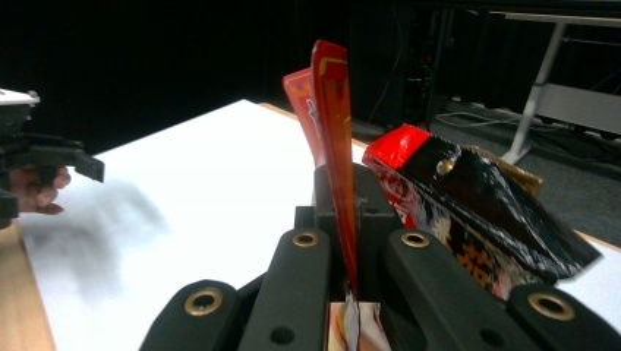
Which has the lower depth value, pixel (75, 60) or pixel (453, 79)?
pixel (75, 60)
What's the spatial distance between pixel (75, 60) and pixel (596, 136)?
roughly 93.6 inches
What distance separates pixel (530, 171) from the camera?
roughly 59.8 inches
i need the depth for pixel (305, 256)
roughly 2.6 inches
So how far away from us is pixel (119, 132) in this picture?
roughly 46.3 inches
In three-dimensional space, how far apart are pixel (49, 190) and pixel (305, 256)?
roughly 17.2 inches
